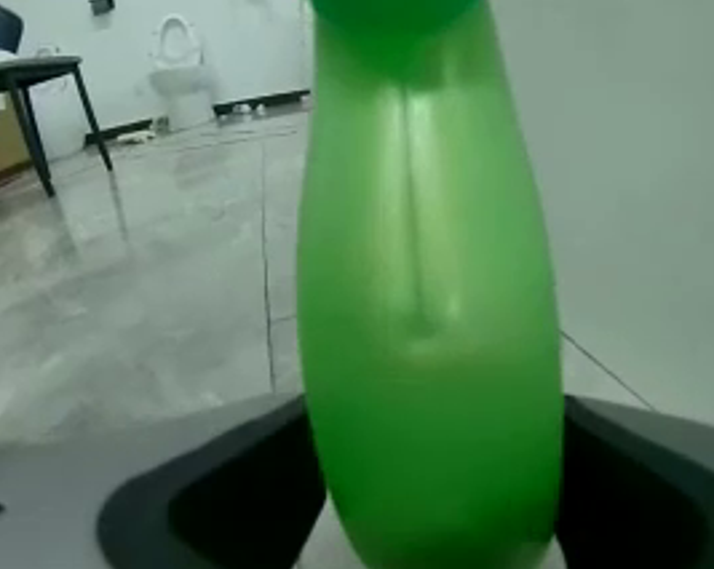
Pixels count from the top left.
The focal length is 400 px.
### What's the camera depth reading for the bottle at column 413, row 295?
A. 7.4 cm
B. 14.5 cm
A.

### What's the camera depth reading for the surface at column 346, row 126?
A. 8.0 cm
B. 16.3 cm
A.

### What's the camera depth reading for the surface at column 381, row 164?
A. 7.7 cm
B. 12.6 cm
A.

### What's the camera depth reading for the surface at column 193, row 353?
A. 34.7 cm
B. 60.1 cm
A.

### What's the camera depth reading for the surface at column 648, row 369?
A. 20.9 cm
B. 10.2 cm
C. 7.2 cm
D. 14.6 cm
A.

